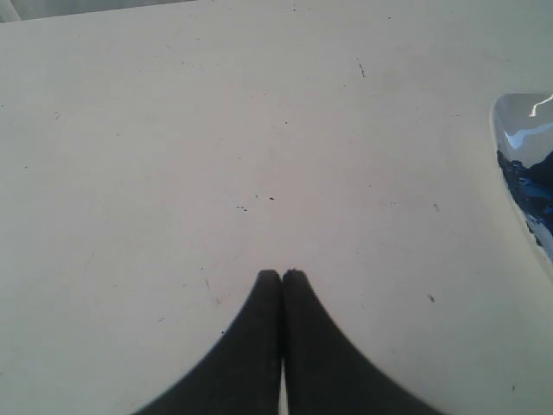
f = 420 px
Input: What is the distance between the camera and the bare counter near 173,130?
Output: About 15.1 in from the camera.
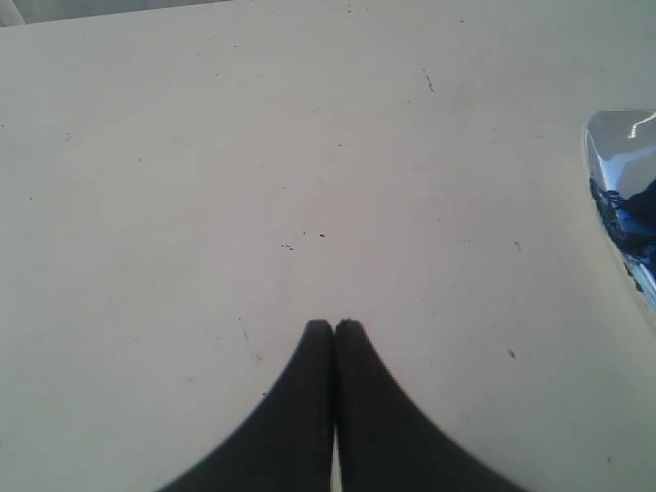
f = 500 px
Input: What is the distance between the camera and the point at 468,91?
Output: About 16.4 in from the camera.
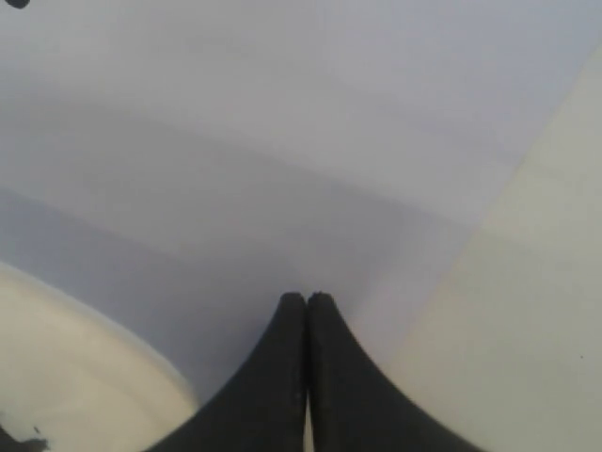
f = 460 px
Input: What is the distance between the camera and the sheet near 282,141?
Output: About 5.6 in from the camera.
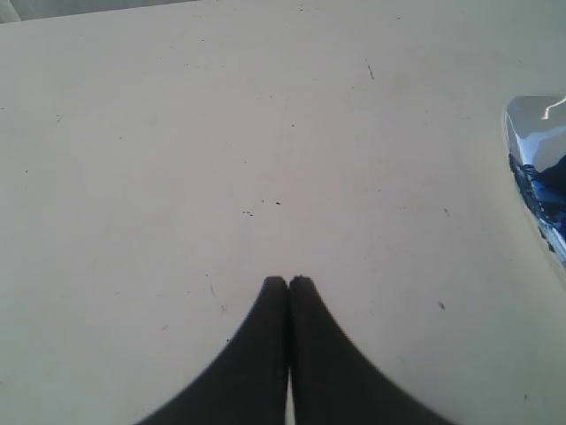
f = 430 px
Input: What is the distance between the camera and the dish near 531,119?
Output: About 13.3 in from the camera.
